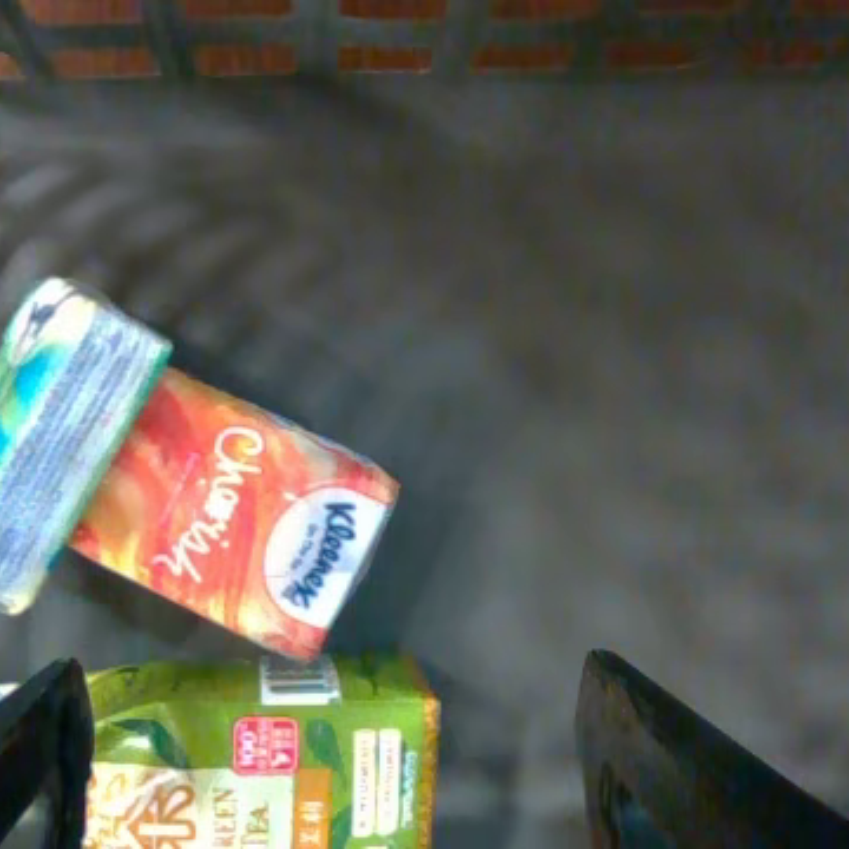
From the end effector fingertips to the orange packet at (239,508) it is 10 cm.
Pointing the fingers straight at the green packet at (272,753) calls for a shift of 1 cm to the left and 7 cm down.
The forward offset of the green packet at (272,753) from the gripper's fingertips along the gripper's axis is 5 cm.
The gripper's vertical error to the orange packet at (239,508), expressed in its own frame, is 3 cm down.
